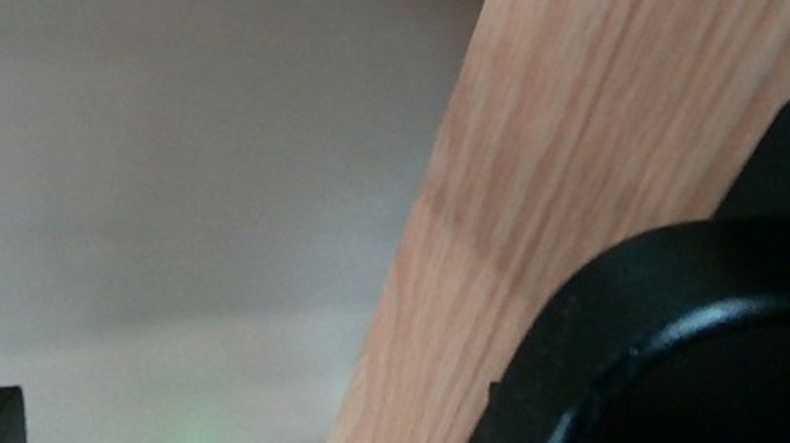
[request] Do we move right or left to line up with the handle near (782, 299)?
(A) right
(B) left
[reply] (A) right
[request] wrist camera: gripper needs up or down to point at the handle near (782, 299)?
(A) up
(B) down
[reply] (A) up
[request] Report the depth value at the handle near (782, 299).
(A) 23 mm
(B) 47 mm
(C) 197 mm
(D) 96 mm
[reply] (D) 96 mm
